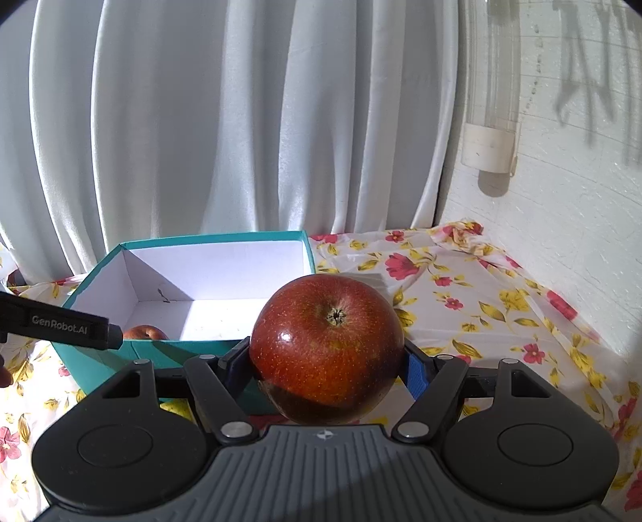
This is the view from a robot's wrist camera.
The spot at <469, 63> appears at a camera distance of 460 mm.
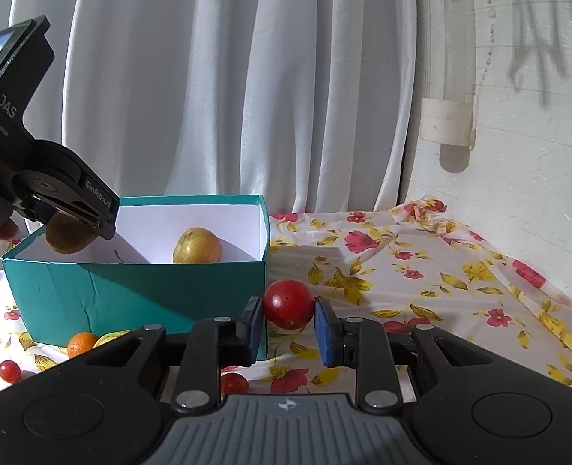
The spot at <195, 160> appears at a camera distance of 573 mm.
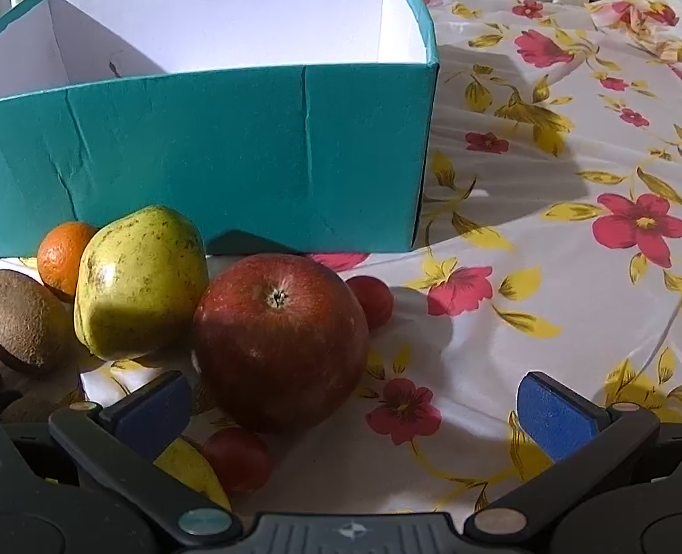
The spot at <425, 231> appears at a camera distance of 277 mm.
